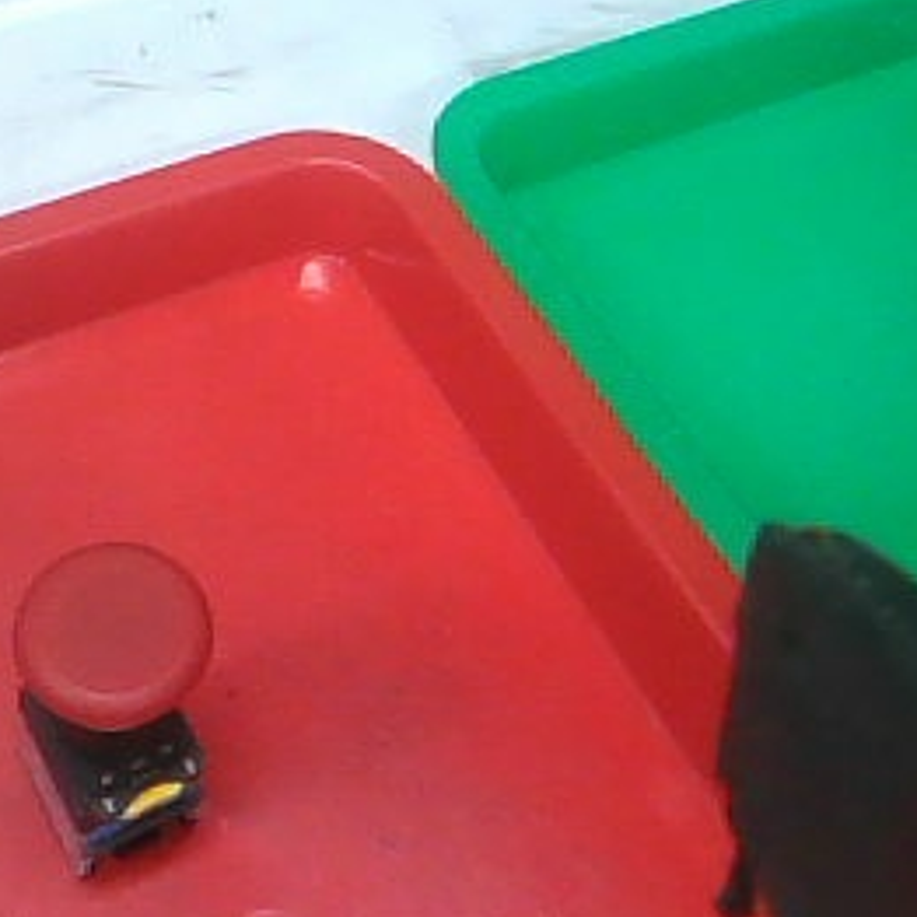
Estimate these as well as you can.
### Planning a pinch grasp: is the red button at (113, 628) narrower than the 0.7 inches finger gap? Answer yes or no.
no

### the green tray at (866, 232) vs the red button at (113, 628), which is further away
the green tray

